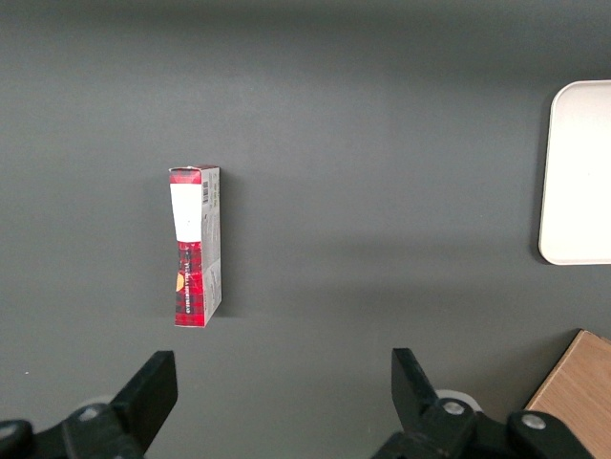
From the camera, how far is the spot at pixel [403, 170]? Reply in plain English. Somewhere near 53.3cm.
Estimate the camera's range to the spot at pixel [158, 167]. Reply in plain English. The depth is 52.6cm.
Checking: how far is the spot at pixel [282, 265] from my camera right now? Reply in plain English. 55.8cm from the camera.
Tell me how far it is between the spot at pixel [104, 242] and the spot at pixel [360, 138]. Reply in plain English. My estimate is 40.5cm.
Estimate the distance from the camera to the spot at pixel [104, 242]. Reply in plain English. I'd say 54.7cm.
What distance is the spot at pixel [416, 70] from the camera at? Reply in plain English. Maybe 50.7cm.
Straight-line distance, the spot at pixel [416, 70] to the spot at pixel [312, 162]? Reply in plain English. My estimate is 19.0cm.
